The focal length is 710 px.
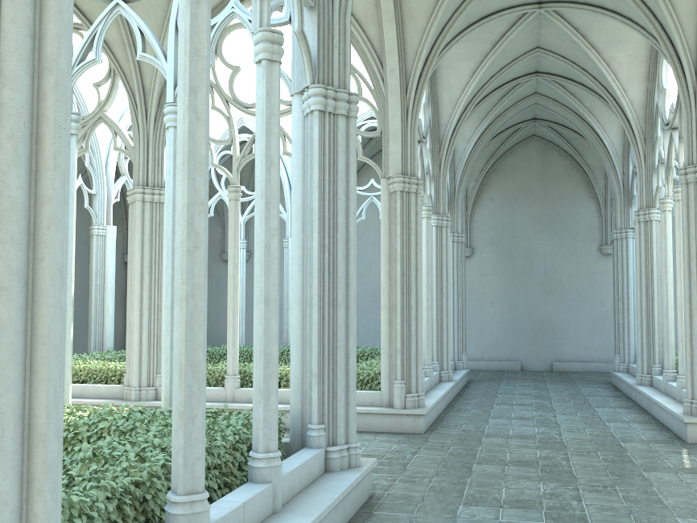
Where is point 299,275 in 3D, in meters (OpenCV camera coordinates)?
(-0.49, 0.14, 7.09)

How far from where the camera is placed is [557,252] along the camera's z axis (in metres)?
23.2

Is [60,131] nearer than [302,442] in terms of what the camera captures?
Yes

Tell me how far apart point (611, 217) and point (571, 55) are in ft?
28.9

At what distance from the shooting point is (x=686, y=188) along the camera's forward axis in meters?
10.6

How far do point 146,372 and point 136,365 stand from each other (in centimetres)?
21

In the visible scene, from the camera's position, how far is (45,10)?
264 cm

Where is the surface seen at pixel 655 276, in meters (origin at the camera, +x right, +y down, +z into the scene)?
(6.39, 0.31, 14.68)

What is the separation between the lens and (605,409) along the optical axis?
13730mm

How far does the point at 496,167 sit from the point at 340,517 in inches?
759

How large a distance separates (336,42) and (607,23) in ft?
29.1

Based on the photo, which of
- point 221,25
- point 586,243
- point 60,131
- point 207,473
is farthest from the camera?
point 586,243

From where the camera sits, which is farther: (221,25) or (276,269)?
(221,25)

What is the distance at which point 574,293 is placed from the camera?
23.0 m

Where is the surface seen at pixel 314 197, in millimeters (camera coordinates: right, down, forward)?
(-328, -615, 6895)

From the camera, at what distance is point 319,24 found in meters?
7.08

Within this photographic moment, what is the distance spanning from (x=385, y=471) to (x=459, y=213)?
12.0m

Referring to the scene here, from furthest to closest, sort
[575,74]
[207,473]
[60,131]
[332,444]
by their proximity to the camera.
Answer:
[575,74] → [332,444] → [207,473] → [60,131]

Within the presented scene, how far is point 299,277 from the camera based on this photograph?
7084 mm

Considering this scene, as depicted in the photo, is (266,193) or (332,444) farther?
(332,444)

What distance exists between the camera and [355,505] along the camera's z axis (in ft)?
21.6

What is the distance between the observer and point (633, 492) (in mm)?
7298

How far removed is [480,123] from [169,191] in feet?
41.9
